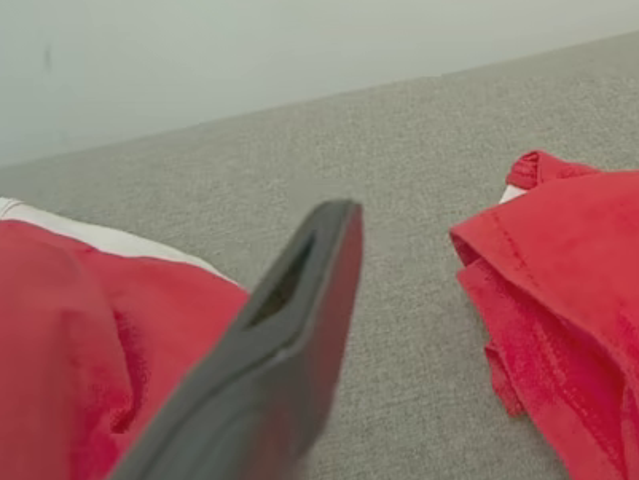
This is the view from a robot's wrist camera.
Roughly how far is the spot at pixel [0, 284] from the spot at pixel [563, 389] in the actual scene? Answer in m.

0.145

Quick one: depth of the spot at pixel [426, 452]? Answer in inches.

9.6

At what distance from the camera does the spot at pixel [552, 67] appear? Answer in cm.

42.4

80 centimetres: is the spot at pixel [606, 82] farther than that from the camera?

No

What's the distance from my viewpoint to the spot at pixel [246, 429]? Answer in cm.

8.1

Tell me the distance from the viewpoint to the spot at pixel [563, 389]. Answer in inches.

8.5

